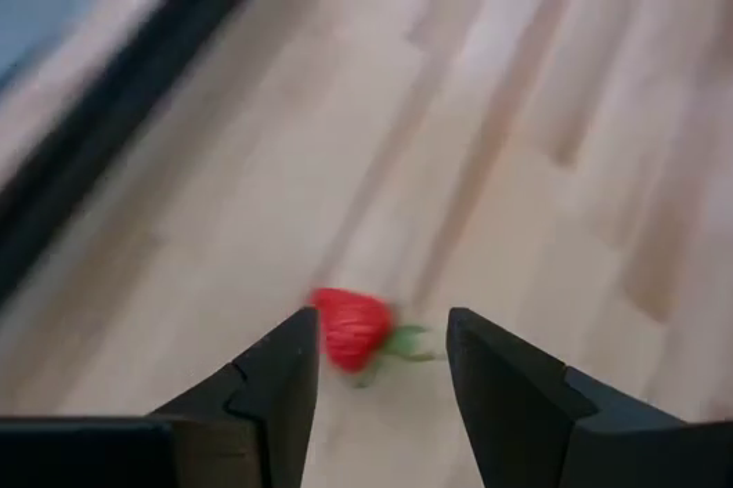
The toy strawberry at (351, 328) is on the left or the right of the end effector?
left

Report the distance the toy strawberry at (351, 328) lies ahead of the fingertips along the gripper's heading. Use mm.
60

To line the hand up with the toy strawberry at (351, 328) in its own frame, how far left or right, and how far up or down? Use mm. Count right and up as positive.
[-10, -33]

